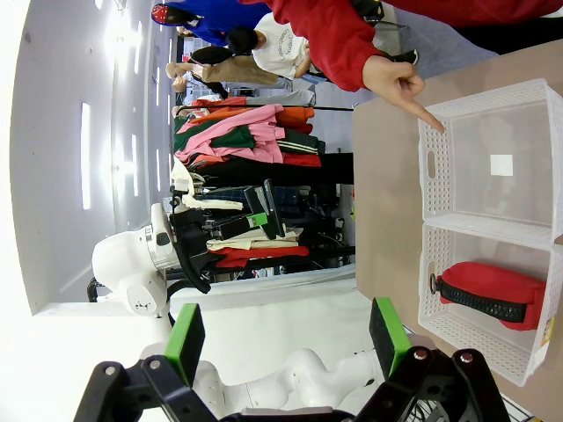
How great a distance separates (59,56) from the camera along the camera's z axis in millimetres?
2192

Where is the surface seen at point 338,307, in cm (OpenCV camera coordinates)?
(35.9, 58.7, 198.1)

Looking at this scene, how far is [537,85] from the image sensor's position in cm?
28.9

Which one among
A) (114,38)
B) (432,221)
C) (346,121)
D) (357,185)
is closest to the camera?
(432,221)

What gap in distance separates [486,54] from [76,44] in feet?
11.575

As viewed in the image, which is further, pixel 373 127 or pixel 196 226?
pixel 373 127

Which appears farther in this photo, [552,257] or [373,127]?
[373,127]

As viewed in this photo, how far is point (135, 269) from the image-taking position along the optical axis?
0.537 m

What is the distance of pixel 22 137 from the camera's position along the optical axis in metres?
1.781

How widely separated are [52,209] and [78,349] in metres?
1.439

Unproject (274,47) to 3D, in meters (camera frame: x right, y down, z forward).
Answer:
(-0.055, -1.093, 1.880)

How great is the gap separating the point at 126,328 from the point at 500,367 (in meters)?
1.675

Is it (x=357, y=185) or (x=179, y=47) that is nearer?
(x=357, y=185)

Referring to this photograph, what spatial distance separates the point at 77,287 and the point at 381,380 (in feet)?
9.166

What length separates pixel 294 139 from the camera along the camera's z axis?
184.7 cm

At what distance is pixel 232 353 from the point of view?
1.691 meters

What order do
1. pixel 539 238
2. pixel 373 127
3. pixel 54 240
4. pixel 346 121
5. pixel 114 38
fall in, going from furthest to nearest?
pixel 114 38 > pixel 346 121 > pixel 54 240 > pixel 373 127 > pixel 539 238

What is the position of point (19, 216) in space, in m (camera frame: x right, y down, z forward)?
(-1.920, 0.005, 1.770)

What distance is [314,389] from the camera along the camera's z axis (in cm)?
82.3

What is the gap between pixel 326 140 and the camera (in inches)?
130.01

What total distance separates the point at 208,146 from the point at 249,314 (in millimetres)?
997

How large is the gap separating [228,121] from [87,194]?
7.147 ft

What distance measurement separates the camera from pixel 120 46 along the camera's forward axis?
3.562 meters
